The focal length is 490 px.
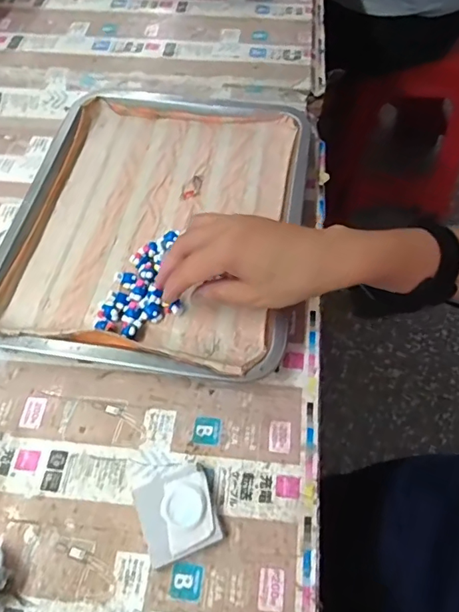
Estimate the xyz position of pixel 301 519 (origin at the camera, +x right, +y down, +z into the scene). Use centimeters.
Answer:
(4.9, 14.4, 34.5)

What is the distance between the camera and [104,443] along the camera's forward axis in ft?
1.224

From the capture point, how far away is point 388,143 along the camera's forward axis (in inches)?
49.53

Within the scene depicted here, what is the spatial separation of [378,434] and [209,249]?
2.701ft

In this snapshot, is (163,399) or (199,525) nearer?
(199,525)

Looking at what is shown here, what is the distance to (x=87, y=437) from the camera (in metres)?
0.376

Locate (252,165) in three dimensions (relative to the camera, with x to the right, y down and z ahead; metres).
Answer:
(0.024, -0.146, 0.491)

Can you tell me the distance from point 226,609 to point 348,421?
0.768 meters

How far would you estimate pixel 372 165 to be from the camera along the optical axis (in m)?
1.295

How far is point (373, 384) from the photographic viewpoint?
1094 millimetres

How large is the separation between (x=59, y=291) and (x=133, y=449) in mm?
155

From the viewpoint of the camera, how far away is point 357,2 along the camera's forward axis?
0.764 metres

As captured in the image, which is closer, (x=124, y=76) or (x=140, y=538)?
(x=140, y=538)

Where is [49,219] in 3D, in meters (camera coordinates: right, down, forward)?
(-0.171, -0.084, 0.465)

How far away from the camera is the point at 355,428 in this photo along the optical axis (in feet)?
3.419

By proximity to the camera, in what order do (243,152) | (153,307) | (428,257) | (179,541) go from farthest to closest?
(243,152) → (153,307) → (428,257) → (179,541)

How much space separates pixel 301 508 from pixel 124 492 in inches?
4.87

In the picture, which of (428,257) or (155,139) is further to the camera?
(155,139)

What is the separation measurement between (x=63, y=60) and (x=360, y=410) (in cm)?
86.3

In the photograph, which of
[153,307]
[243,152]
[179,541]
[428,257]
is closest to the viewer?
[179,541]

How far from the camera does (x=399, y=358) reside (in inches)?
43.97

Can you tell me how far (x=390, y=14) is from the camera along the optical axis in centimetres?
76.4

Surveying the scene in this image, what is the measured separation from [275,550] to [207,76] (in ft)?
1.524
